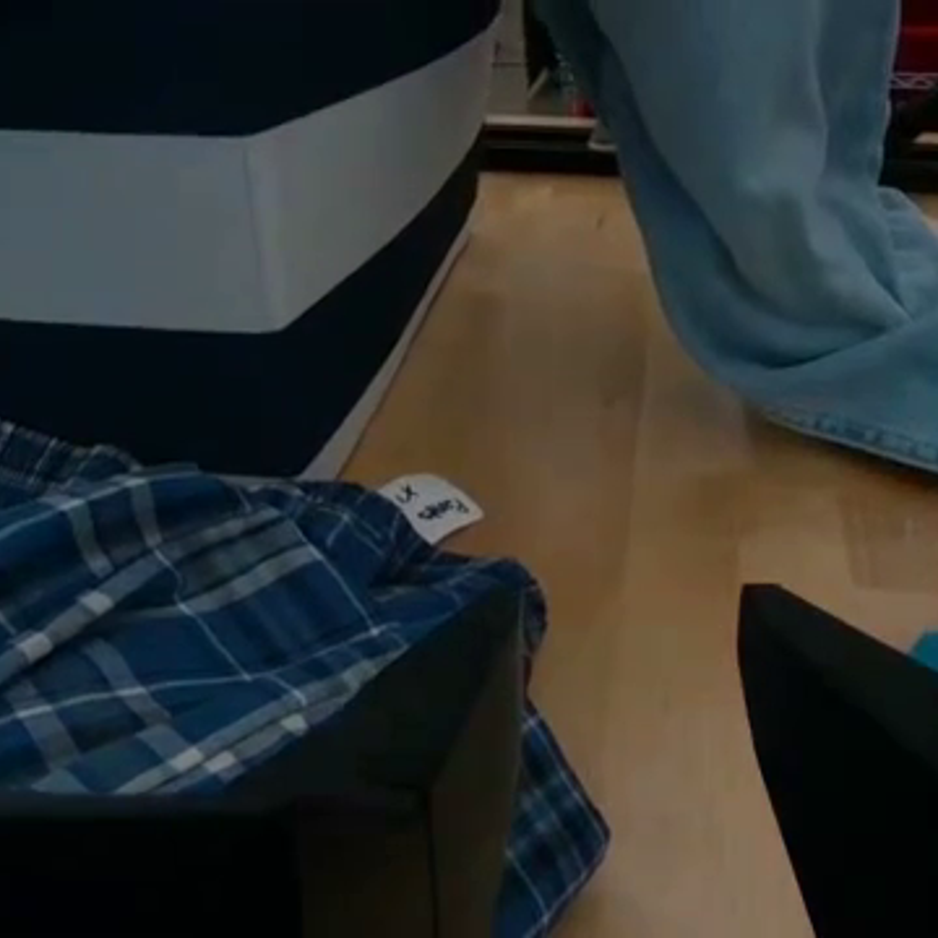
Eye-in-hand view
**Question:** Where is the plaid shirt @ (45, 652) relative to my fingertips, in my own frame? I need it in mm. Reply in plain English.
**Answer:** Estimate: 112 mm to the left, 34 mm down and 47 mm forward.

**Question:** In this picture, the small white size tag is left of the gripper or right? Reply in plain English.
**Answer:** I'd say left.

**Question:** Robot self-check: advance 100 mm in gripper direction; still short of the small white size tag?
**Answer:** Yep

